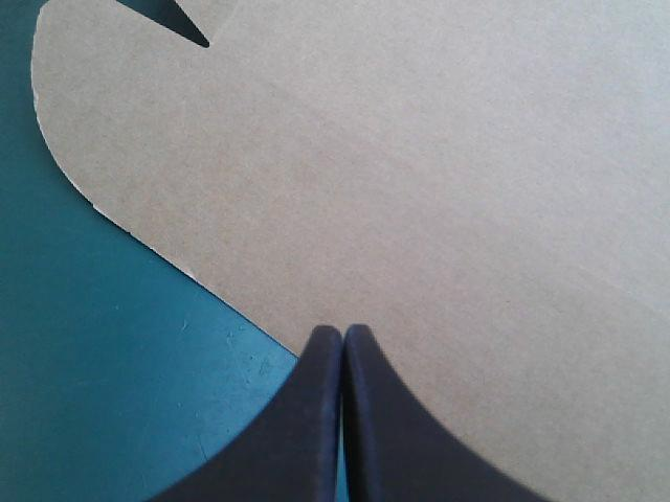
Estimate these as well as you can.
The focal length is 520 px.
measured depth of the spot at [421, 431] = 0.077 m
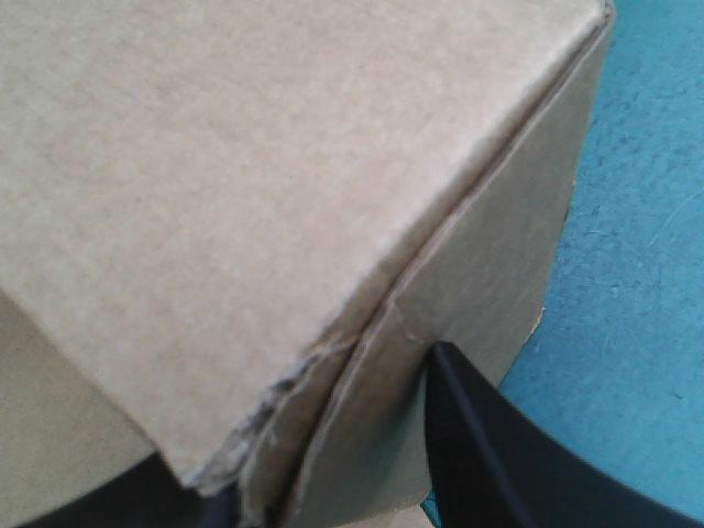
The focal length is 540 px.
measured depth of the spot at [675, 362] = 0.231 m
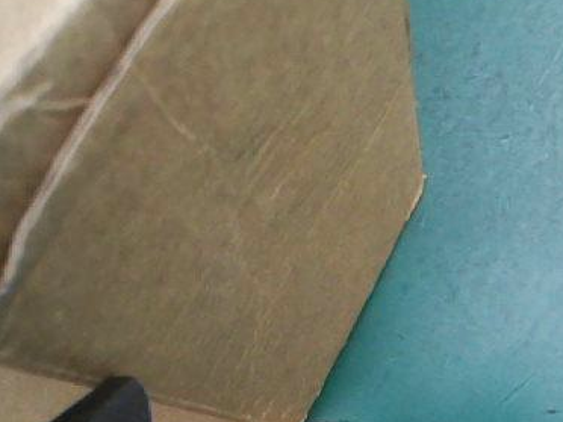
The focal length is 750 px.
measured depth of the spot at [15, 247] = 0.094 m
